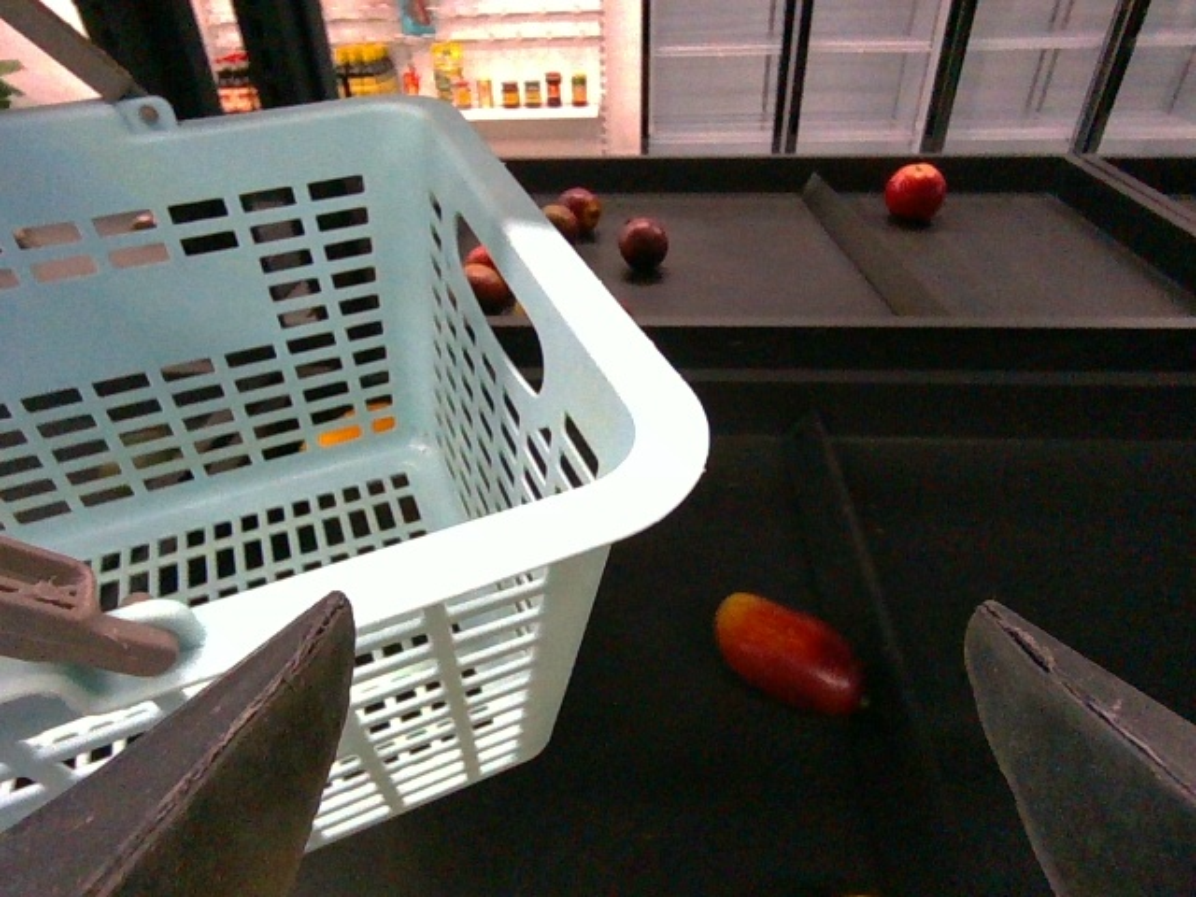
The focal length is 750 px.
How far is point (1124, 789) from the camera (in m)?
0.074
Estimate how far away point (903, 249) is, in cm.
112.4
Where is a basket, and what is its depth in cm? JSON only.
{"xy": [563, 430], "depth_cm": 23.8}
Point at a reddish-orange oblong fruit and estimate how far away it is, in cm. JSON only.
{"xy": [789, 651], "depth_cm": 54.7}
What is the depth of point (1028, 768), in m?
0.087
